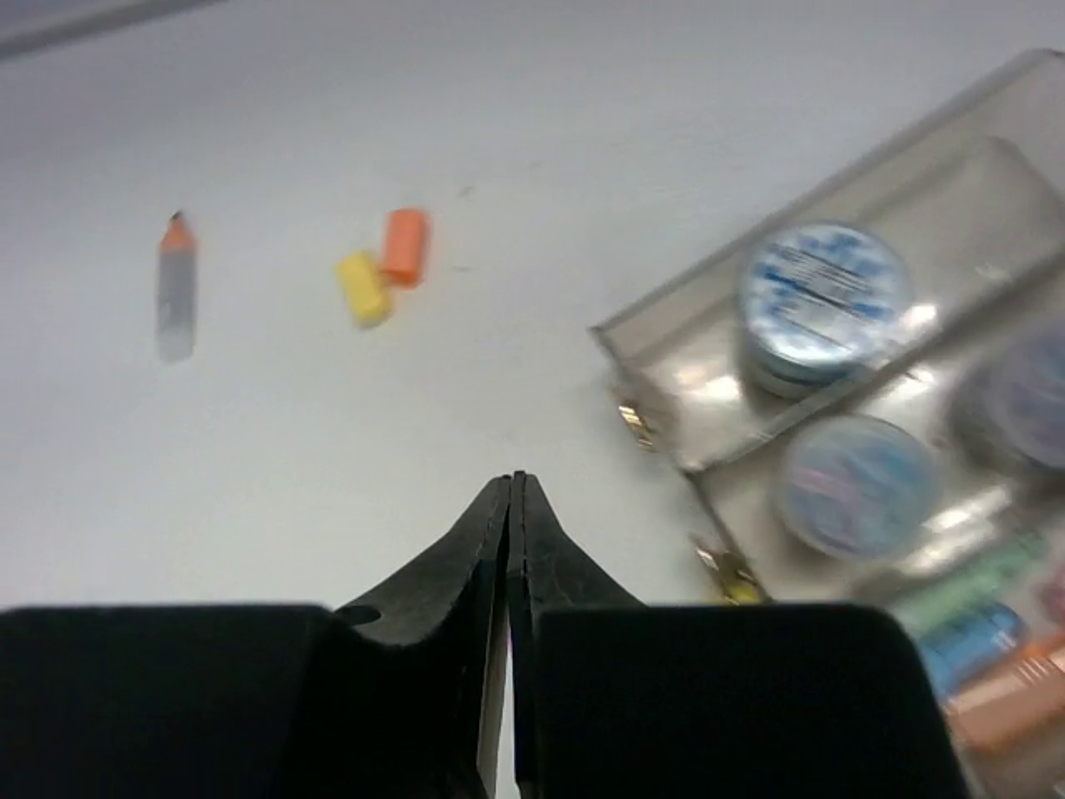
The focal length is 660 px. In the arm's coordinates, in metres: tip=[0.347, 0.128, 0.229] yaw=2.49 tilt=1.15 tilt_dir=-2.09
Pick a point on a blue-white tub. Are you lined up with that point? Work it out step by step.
Blue-white tub: pixel (817, 300)
Spot straight below the gripper: (635, 537)
Gap right in the image ≈ 0.087 m
Gap up in the image ≈ 0.085 m
Image right, in the arm's axes = (cos(yaw), sin(yaw)) = (cos(2.49), sin(2.49)) = (-0.795, 0.606)
Image up, in the arm's axes = (-sin(yaw), cos(yaw)) = (-0.606, -0.795)
Move = gap right × image right + gap up × image up = 0.087 × (-0.795, 0.606) + 0.085 × (-0.606, -0.795) = (-0.121, -0.015) m
Target = tip + move = (0.347, 0.128) + (-0.121, -0.015) = (0.226, 0.113) m
Distance to move = √((-0.121)² + (-0.015)²) = 0.122 m
Lined up (within 0.02 m)? 0.122 ≥ 0.02, so no
